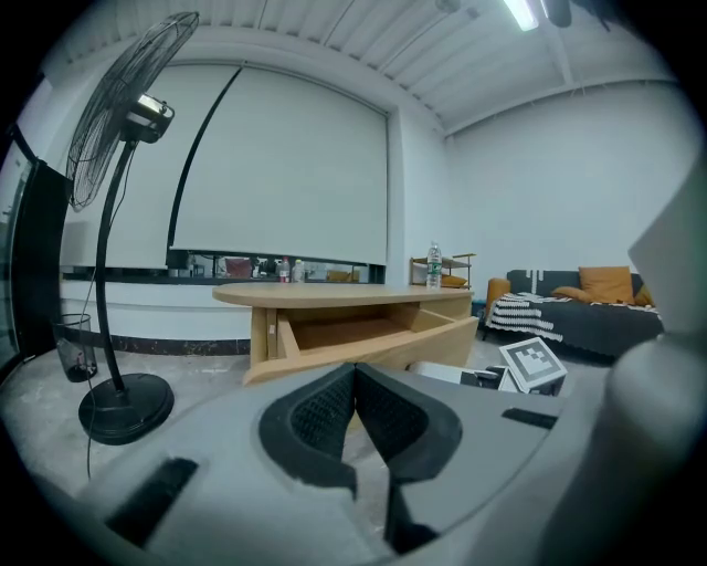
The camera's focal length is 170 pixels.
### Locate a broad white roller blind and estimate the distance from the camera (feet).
288,166, 3.6 feet

